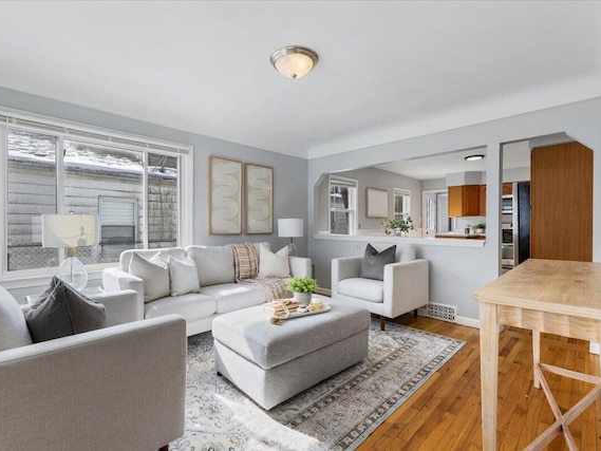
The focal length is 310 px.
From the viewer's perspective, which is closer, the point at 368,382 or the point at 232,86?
the point at 368,382

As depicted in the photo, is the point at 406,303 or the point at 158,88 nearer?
the point at 158,88

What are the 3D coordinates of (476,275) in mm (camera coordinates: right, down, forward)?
(1905, 539, 3379)

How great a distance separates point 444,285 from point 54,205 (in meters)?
4.18

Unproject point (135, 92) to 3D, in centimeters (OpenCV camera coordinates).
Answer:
(-156, -126, 284)

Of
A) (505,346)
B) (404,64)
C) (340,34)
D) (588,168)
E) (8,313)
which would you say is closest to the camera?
(8,313)

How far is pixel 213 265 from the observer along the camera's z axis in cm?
343

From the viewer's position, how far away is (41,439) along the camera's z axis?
1.00m

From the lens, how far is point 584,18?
190cm

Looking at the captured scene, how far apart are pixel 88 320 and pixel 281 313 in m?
1.16

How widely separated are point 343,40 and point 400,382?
7.81 feet

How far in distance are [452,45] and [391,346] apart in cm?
244

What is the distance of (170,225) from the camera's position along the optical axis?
3.66m

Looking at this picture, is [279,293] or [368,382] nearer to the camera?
[368,382]

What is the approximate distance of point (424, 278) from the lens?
3.58m

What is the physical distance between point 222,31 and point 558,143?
170 inches

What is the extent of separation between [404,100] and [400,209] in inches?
193

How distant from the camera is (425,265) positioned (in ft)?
11.8

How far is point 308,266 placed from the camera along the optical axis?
12.6 feet

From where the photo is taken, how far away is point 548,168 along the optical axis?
4.14 meters

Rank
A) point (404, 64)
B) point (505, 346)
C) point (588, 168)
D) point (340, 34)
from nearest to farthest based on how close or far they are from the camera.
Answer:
point (340, 34) < point (404, 64) < point (505, 346) < point (588, 168)

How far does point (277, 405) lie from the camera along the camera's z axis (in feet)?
6.08

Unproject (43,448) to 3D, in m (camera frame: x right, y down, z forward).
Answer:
(-0.87, 0.75, 1.01)
